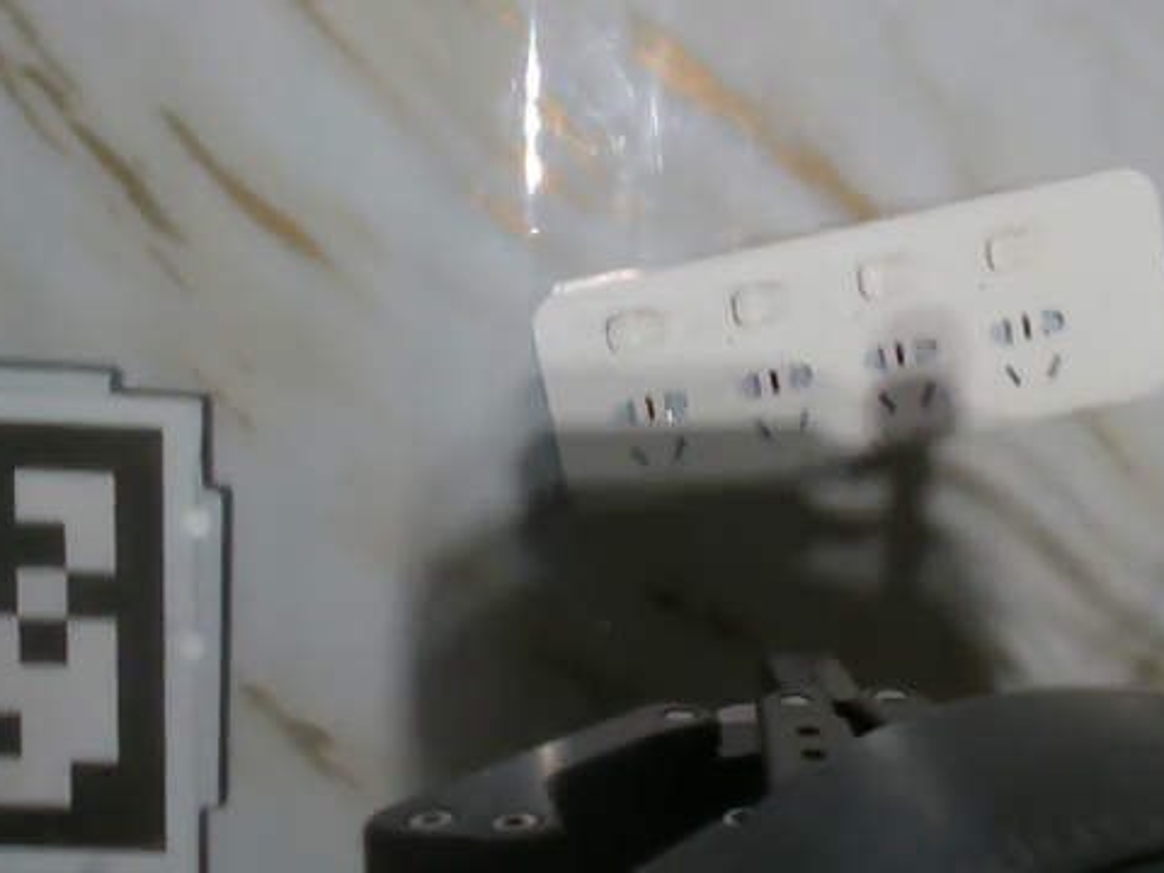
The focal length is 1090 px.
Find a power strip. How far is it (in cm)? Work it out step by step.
Position in the image: (971, 316)
Endpoints: (839, 232), (881, 441)
Apparent size = √((881 − 839)² + (441 − 232)²) = 213 px
Actual size ≈ 7.0 cm
Depth = focal length × actual size / apparent size = 1090 × 7.0 / 213 = 35.8 cm
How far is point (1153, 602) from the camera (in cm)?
40.6
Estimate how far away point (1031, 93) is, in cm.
37.8
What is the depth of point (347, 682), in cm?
39.6
